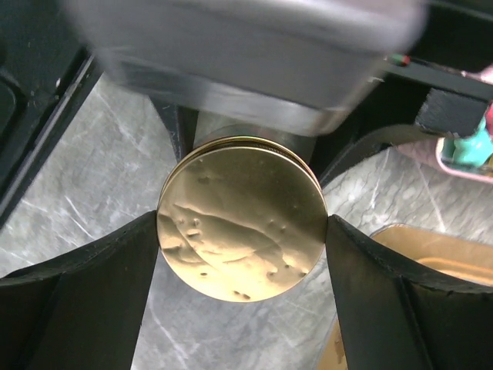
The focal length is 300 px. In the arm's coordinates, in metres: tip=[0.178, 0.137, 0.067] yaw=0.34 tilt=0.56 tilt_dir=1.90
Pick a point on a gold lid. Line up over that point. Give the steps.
Gold lid: at (242, 211)
Where the gripper would land: (241, 221)
Offset right in the image ≈ 0.001 m
Offset up in the image ≈ 0.008 m
Image right, in the arm's axes = (cos(yaw), sin(yaw)) = (cos(0.34), sin(0.34)) = (0.943, 0.333)
Image up, in the arm's axes = (-sin(yaw), cos(yaw)) = (-0.333, 0.943)
Move = offset right × image right + offset up × image up = 0.001 × (0.943, 0.333) + 0.008 × (-0.333, 0.943) = (-0.002, 0.008) m
New position = tip + move = (0.178, 0.137) + (-0.002, 0.008) = (0.176, 0.145) m
Length of the move = √((-0.002)² + 0.008²) = 0.008 m
Lined up already (within 0.02 m)? 0.008 < 0.02, so yes
